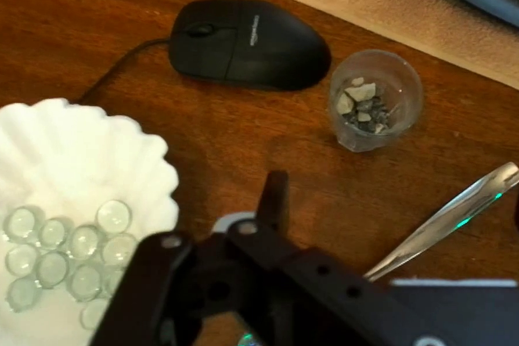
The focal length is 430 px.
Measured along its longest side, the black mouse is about 10.6 cm.
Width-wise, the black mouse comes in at 5.9 cm.
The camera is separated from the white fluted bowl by 24.5 cm.
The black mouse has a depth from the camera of 26.7 cm.
